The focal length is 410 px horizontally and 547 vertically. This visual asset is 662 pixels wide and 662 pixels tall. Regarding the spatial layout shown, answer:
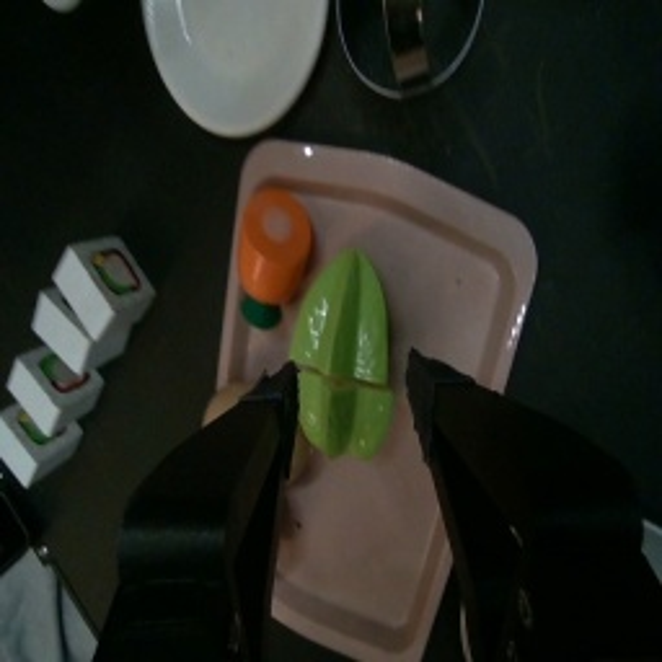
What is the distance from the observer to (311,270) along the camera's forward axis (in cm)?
26.2

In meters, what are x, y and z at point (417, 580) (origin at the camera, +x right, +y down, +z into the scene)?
(0.057, 0.126, 0.270)

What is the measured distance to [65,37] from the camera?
0.314 meters

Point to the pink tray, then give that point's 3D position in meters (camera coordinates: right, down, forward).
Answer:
(477, 262), at (0.082, -0.028, 0.230)

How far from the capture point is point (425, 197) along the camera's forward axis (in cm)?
22.5

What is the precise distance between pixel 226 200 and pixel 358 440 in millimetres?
156

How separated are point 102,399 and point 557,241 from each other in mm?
356

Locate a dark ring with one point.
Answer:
(415, 34)

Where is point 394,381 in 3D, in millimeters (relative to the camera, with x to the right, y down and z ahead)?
(38, 25, 255)

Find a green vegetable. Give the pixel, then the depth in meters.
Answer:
[350,355], 0.226 meters

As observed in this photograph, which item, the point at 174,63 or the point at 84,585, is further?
the point at 84,585

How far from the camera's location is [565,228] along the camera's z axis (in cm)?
21.7

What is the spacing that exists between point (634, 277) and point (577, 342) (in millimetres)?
36

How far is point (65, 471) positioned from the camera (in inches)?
14.83

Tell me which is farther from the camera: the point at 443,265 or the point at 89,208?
the point at 89,208

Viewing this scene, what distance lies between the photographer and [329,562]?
11.36 inches

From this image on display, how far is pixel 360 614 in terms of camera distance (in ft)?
0.944

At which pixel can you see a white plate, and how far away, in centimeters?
(239, 55), 25.9 centimeters

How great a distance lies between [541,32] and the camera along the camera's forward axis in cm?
21.0
